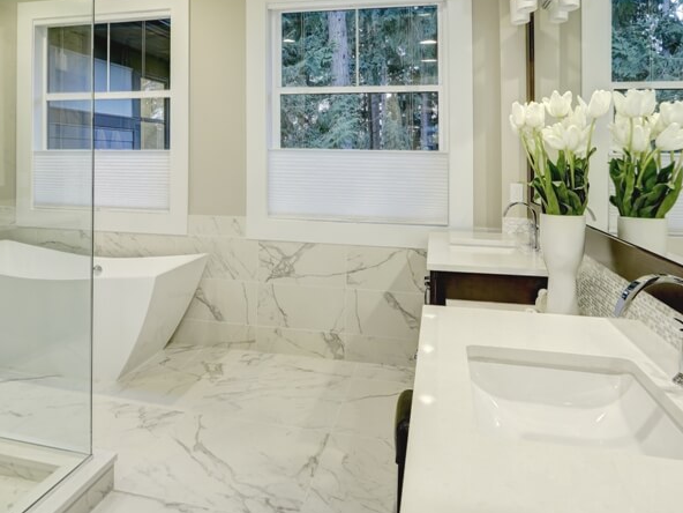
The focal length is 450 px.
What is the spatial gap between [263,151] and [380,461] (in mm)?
2004

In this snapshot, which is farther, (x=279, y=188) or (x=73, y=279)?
(x=279, y=188)

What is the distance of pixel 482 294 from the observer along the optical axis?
173cm

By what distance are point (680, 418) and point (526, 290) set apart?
1005 millimetres

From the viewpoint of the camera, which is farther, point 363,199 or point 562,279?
point 363,199

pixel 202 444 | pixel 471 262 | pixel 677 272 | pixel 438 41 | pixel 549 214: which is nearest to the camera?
pixel 677 272

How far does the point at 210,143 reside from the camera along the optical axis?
3.14 m

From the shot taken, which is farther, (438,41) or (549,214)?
(438,41)

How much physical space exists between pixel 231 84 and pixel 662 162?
2717 millimetres

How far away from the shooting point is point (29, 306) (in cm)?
227

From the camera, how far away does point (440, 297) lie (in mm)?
1761

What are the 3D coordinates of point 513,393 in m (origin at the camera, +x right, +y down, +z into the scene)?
(0.37, 0.29, 0.94)

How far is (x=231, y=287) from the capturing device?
10.6 feet

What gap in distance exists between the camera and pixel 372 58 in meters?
2.82

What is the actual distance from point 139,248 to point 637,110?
326 cm

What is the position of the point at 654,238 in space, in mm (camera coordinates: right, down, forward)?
(816, -46, 1066)

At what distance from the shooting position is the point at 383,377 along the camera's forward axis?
2.78 meters

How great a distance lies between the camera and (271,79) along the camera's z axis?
3.00 metres

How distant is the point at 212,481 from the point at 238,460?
14 centimetres

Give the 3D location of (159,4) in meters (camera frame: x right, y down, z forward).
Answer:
(-1.24, -1.75, 3.14)

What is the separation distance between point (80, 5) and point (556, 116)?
2.19 m

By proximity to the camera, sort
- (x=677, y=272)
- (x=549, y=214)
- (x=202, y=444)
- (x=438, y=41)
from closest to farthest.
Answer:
(x=677, y=272), (x=549, y=214), (x=202, y=444), (x=438, y=41)

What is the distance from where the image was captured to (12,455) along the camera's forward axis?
1.93 meters
